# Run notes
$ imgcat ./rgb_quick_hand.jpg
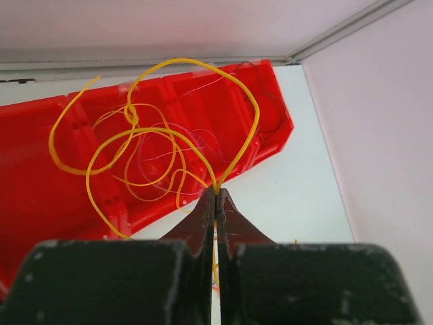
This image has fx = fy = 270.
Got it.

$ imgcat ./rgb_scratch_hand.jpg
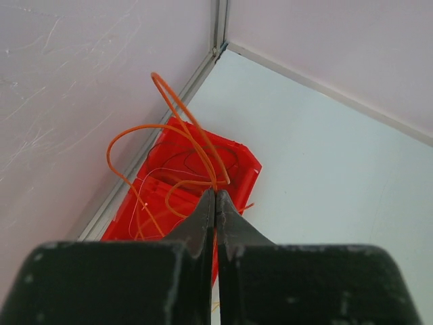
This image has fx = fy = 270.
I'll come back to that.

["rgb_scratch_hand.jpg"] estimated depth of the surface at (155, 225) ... 449 millimetres
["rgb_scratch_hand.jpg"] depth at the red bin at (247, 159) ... 458 millimetres
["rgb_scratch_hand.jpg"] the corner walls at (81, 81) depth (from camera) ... 315 millimetres
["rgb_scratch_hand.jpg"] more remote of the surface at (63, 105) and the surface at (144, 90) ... the surface at (144, 90)
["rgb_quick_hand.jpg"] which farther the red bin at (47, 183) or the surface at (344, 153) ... the surface at (344, 153)
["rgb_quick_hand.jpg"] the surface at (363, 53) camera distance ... 622 millimetres
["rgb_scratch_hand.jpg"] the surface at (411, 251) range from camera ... 475 millimetres
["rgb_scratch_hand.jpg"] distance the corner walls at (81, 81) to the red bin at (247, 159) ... 273 millimetres
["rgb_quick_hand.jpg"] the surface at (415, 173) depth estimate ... 608 millimetres
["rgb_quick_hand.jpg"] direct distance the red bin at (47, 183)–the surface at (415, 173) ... 724 millimetres
